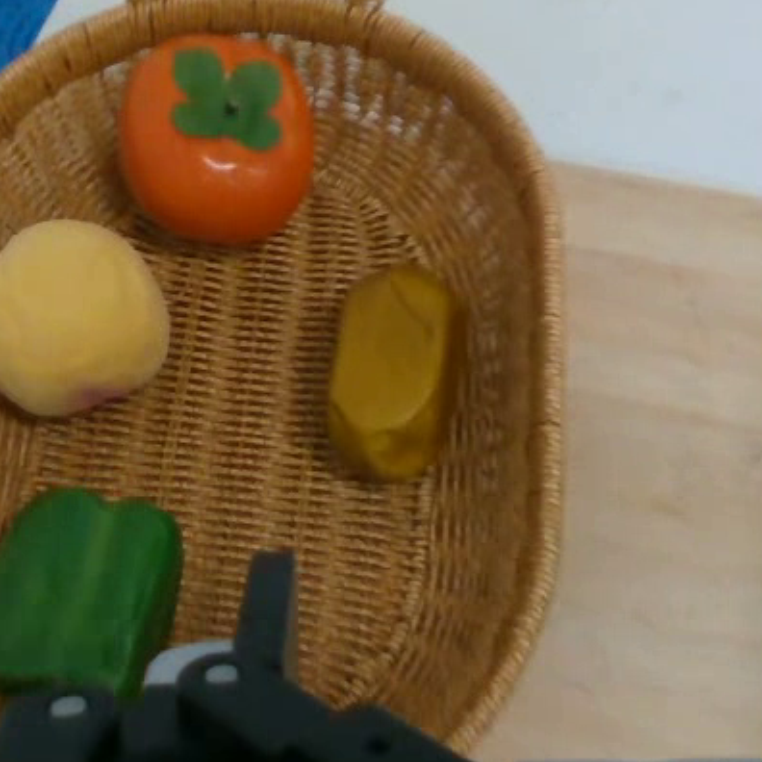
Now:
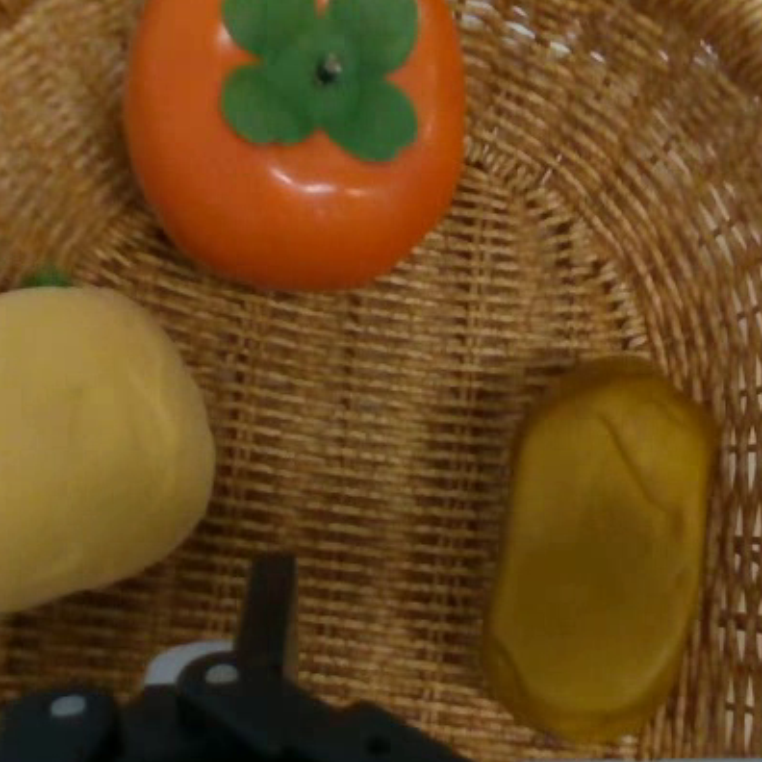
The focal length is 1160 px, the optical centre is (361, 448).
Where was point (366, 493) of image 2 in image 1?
[264, 367]
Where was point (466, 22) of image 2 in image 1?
[319, 103]
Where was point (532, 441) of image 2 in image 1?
[352, 298]
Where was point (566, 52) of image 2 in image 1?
[377, 116]
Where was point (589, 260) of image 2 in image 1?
[398, 235]
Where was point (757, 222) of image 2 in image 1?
[485, 197]
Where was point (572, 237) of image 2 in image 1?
[388, 223]
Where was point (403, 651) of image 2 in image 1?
[287, 455]
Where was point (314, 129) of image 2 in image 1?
[224, 135]
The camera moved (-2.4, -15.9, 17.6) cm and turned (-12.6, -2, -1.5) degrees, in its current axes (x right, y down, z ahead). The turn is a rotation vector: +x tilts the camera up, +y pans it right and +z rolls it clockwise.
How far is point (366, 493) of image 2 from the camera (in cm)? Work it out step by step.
Match in image 1: (264, 367)
Lens distortion: small
Corrected for the turn = (264, 367) rotated by (12.6, 2, 1.5) degrees = (307, 101)
Shift in y = 101 - 493 = -392 px
Pixels from centre = 101 - 448 = -347 px
Depth = (focal length * move down - pixels from centre * move ahead) / shift = (1160 * (-15.9) - (-347) * 17.6) / (-392) = (-18444 - (-6107.2)) / (-392) = -12336.8 / (-392) = 31.5 cm
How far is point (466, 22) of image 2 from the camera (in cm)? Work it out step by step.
Match in image 1: (319, 103)
Lens distortion: small
Corrected for the turn = (319, 103) rotated by (12.6, 2, 1.5) degrees = (371, -200)
Shift in y = -200 - 22 = -222 px
Pixels from centre = -200 - 448 = -648 px
Depth = (focal length * move down - pixels from centre * move ahead) / shift = (1160 * (-15.9) - (-648) * 17.6) / (-222) = (-18444 - (-11404.8)) / (-222) = -7039.2 / (-222) = 31.7 cm
